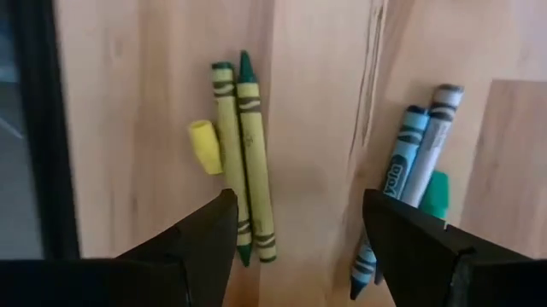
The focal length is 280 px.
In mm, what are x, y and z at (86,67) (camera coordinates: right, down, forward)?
(-83, -37, 119)

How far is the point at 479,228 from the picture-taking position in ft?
0.39

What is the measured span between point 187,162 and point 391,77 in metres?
0.09

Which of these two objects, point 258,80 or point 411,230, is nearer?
point 411,230

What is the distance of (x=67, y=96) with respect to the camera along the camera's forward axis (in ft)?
0.40

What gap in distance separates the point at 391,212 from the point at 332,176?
0.125 feet

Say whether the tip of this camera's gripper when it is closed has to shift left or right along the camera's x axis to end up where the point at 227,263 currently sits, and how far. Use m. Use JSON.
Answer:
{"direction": "left", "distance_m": 0.027}

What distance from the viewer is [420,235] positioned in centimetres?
7.0

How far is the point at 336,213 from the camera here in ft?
0.40

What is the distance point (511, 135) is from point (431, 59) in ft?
0.15

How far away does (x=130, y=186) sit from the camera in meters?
0.13

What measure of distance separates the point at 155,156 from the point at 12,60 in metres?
0.07

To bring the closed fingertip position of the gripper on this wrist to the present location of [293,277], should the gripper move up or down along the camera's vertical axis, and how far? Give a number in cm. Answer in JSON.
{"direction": "down", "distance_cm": 4.1}

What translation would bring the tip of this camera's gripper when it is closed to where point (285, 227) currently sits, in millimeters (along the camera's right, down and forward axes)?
(-7, 15, 17)

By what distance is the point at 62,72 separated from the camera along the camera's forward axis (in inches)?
4.73

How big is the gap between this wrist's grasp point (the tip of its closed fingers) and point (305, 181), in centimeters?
1.3

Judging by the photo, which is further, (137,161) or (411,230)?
(137,161)

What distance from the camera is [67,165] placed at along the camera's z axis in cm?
13.0

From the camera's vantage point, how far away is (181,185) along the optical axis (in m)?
0.13

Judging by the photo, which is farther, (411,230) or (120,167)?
(120,167)

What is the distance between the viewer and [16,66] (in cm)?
12.1

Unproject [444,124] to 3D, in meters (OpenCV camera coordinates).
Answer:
(0.064, -0.011, 0.106)

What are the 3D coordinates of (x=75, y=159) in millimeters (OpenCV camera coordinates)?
(-95, 3, 129)

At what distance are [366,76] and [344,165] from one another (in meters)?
0.04

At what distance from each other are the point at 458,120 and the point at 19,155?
0.648 ft
